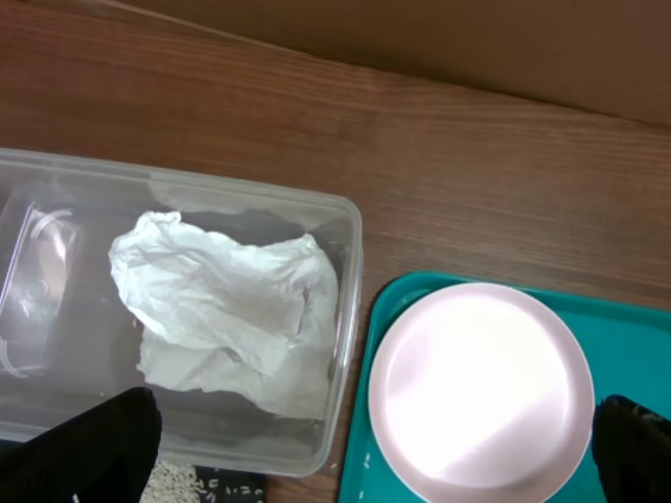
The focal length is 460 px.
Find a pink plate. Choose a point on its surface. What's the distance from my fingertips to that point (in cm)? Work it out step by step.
Where the fingertips would meet: at (374, 413), depth ≈ 9.5 cm
Pink plate: at (481, 396), depth ≈ 39.2 cm
Ahead = object depth - fingertip depth = 39.2 - 9.5 = 29.7 cm
Right of the fingertips ≈ 9.0 cm
Down from the fingertips ≈ 9.0 cm
Straight-line distance = √(ahead² + right² + down²) = √(29.7² + 9.0² + 9.0²) = 32.3 cm
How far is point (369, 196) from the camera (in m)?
0.428
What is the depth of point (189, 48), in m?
0.452
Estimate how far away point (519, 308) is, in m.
0.395
